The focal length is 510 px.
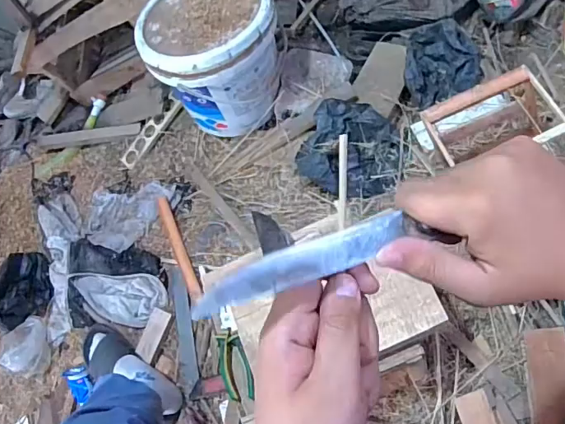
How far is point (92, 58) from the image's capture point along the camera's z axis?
154.5 cm

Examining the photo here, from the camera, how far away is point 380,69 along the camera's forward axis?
3.838 ft

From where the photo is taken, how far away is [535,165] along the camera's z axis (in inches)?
10.26

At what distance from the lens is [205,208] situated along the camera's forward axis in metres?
1.204

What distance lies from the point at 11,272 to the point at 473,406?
1.143 metres

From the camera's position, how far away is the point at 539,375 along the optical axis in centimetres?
80.9

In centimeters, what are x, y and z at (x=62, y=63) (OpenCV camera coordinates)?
(-69.4, -46.4, 142.3)

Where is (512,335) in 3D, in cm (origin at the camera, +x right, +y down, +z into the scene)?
(42.8, 23.0, 85.8)

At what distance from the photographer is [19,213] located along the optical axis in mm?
1331

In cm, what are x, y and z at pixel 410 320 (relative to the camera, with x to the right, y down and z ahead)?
(17.6, 15.0, 67.3)

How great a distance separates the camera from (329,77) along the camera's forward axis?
1.191 metres

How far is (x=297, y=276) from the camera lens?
0.253 m

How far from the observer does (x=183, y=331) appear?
110.8 centimetres
